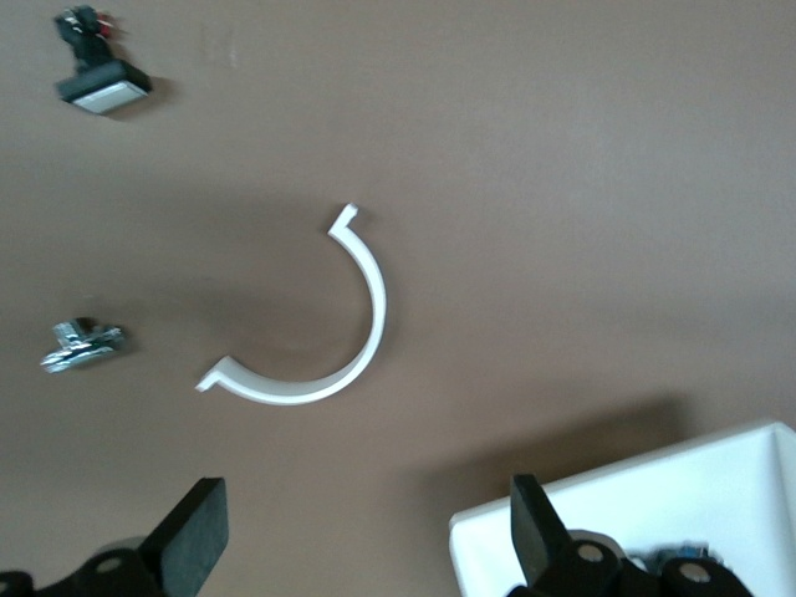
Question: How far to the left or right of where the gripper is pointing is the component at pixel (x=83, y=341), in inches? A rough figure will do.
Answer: Left 10 in.

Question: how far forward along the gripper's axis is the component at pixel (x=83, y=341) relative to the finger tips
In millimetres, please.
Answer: 222 mm.

